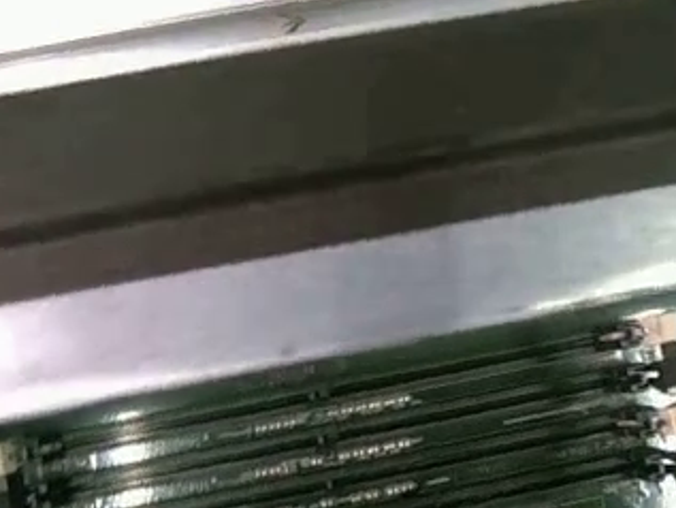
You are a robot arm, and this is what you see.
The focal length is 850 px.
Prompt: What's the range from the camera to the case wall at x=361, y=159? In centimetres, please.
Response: 5.0

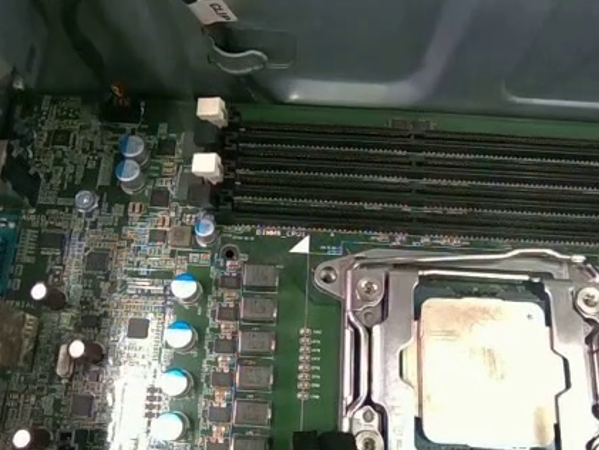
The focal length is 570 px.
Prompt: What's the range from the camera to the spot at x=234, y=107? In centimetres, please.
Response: 20.0

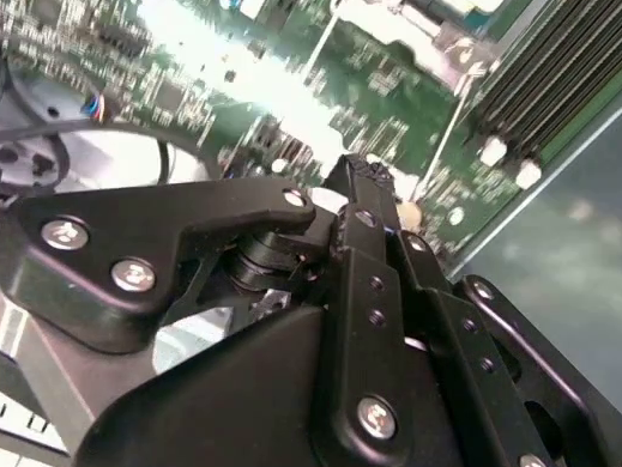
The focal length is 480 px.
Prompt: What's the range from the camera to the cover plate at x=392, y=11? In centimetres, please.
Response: 17.9

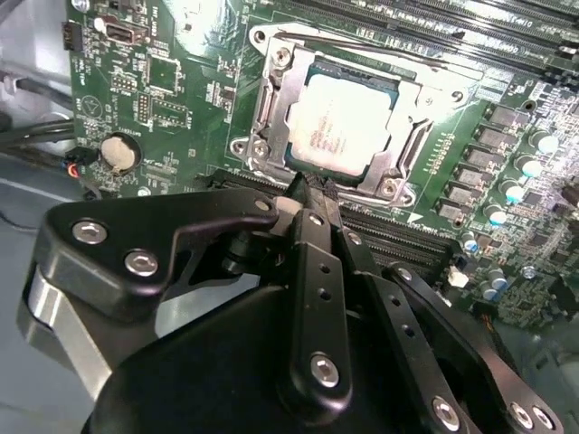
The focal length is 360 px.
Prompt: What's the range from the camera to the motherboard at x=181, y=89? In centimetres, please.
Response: 18.3

